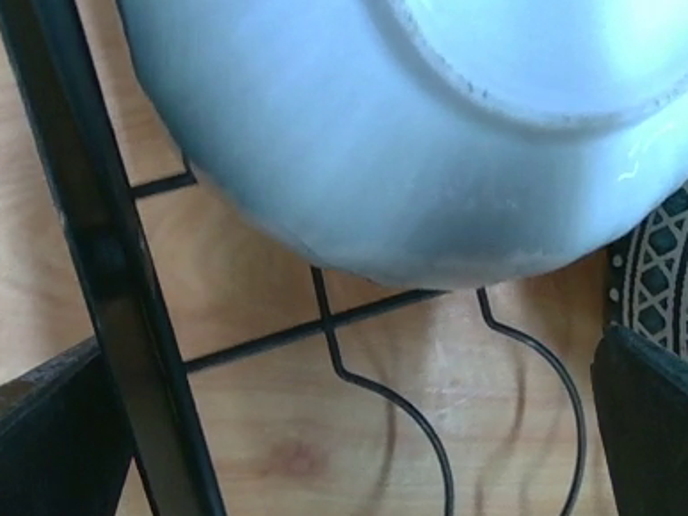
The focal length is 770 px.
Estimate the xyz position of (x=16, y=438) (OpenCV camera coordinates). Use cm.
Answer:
(-4.0, 2.2, 9.6)

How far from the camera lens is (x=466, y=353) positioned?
7.72 inches

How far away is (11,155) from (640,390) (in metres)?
0.136

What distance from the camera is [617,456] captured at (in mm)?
134

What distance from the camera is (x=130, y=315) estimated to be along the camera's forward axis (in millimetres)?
142

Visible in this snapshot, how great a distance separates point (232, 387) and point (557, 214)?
0.348 ft

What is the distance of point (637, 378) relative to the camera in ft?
0.407

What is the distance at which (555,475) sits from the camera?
0.207m

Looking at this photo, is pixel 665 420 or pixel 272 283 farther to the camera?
pixel 272 283

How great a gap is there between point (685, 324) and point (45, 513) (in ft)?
0.373

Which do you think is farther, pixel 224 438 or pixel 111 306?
pixel 224 438

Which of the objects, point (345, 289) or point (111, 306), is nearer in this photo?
point (111, 306)

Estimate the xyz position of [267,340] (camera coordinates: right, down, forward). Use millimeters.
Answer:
(-18, 20, 187)

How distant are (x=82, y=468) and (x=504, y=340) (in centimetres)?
11.4

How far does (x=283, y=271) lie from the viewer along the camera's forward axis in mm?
184

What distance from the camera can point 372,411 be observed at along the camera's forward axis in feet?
0.638

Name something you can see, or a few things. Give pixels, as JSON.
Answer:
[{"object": "white bowl", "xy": [429, 47]}]

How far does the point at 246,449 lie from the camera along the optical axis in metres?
0.190
